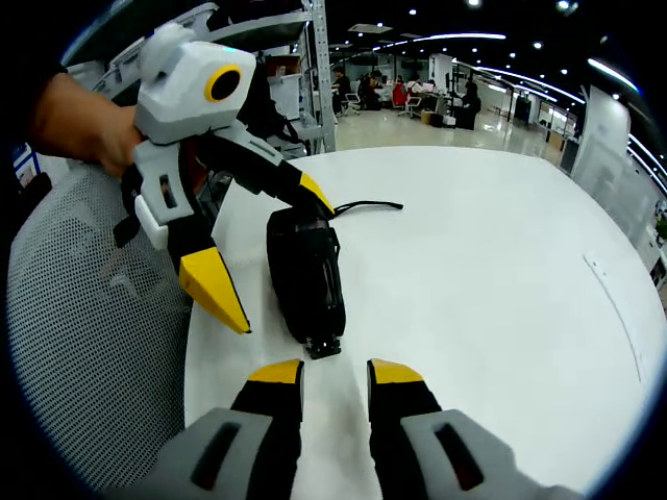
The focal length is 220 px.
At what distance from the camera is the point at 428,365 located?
147mm

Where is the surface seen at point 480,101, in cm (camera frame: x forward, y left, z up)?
(305.5, -308.0, 335.0)

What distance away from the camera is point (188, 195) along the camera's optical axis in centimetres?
9.9

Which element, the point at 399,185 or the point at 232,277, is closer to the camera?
the point at 232,277

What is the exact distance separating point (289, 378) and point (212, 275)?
0.192 ft

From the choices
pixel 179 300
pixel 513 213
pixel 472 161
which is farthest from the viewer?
pixel 472 161

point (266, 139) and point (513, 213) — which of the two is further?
point (266, 139)

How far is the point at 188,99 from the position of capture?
0.259 ft

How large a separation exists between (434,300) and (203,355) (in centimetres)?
21.8

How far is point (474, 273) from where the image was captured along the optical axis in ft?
0.670

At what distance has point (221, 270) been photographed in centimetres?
9.5

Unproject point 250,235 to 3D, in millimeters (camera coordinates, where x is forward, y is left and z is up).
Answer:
(271, 113, 28)

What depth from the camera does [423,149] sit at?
1.546 ft

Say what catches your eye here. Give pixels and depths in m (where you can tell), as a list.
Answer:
- grey mesh chair [83,314]
- case [306,273]: 0.140 m

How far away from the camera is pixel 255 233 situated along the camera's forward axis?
27.3 centimetres

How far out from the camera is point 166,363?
0.148 m

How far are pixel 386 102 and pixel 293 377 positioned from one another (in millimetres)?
5415

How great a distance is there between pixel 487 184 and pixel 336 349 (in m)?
0.410
